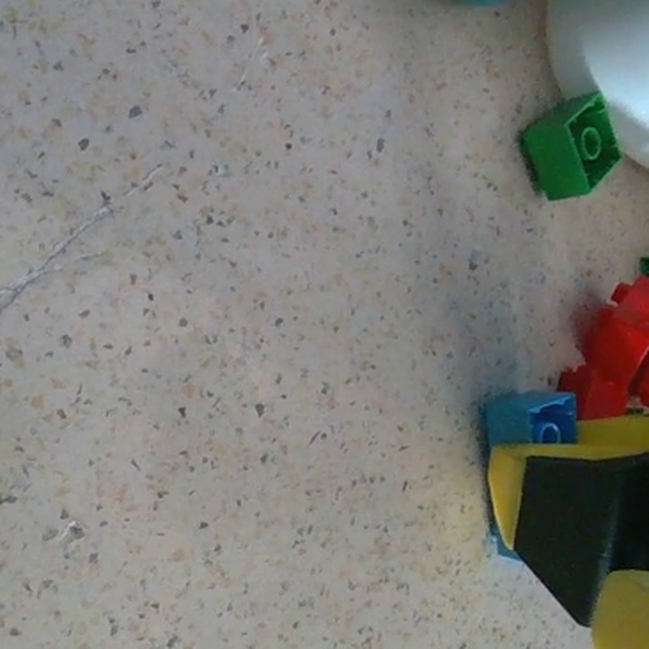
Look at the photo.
Camera view: the blue lego at pixel (520,417) left or right of the gripper?
Right.
Would the blue lego at pixel (520,417) remain out ahead of the end effector after it moves 31 centimetres forward? Return a boolean.
False
